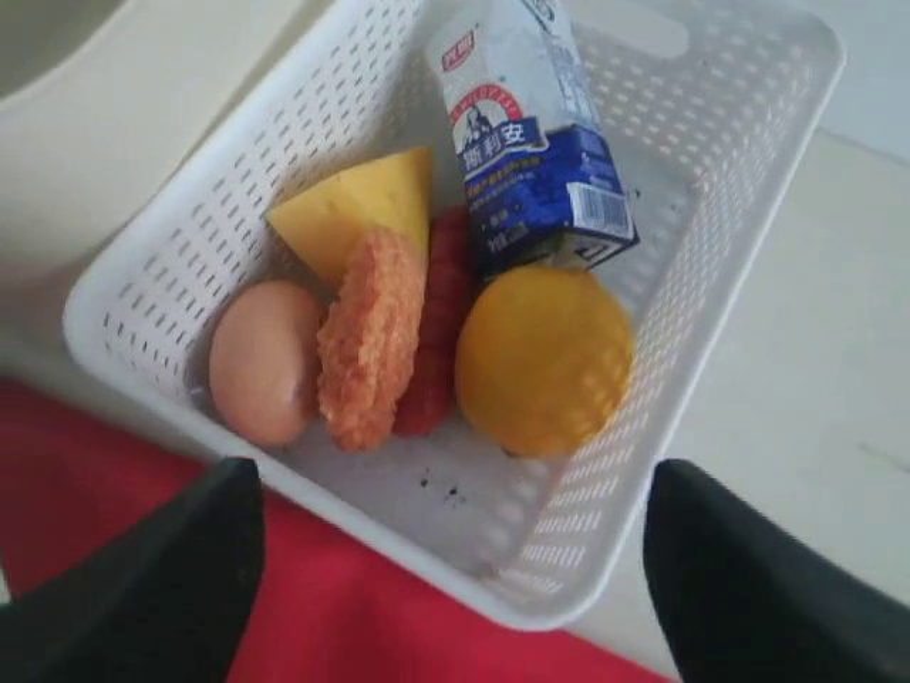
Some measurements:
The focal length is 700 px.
What's the offset between my fingertips and the yellow cheese wedge, per axis of my own frame? Answer in inches. Left by 0.9 inches, up by 1.2 inches and forward by 5.3 inches.
alignment move for the red cloth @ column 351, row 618? Answer in inches. Left by 1.2 inches and down by 3.6 inches.
How much does the wrist need to advance for the fingertips to be even with the red cloth? Answer in inches. 2.8 inches.
